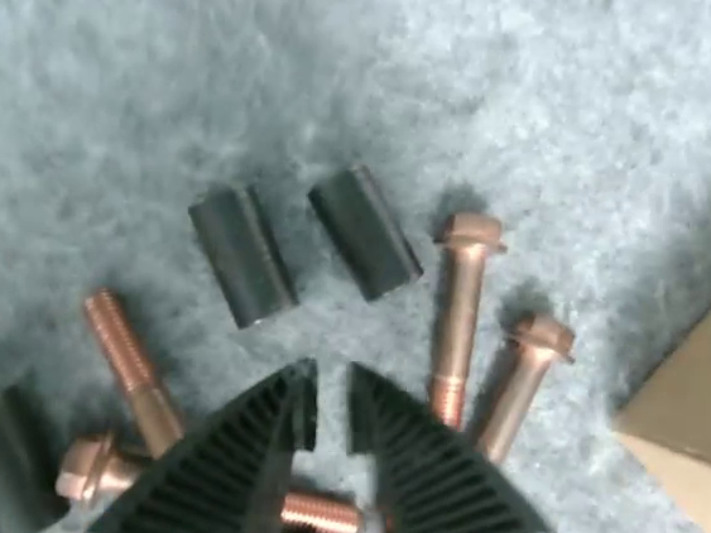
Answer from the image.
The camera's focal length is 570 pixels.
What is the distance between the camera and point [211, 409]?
approximately 148 mm
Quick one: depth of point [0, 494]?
approximately 125 mm
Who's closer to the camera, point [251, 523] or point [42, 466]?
point [251, 523]
